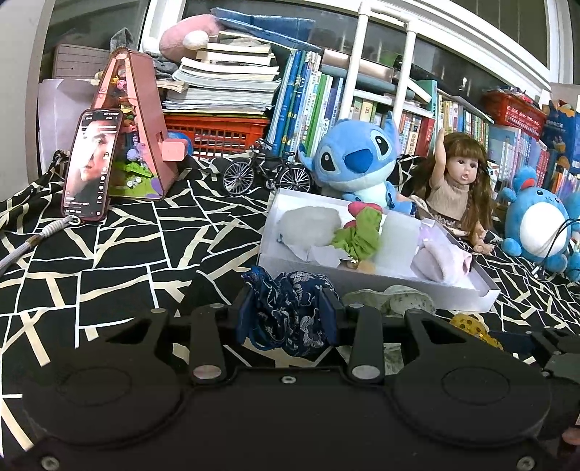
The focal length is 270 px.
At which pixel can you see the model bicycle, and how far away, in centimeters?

(x=265, y=173), 49 centimetres

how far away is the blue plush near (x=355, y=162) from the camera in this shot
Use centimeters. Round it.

42

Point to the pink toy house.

(x=141, y=126)

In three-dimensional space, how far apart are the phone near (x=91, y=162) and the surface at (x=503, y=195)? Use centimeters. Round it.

85

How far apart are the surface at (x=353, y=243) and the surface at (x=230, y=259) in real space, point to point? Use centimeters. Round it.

14

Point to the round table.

Not found.

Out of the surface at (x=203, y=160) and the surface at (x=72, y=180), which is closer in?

surface at (x=72, y=180)

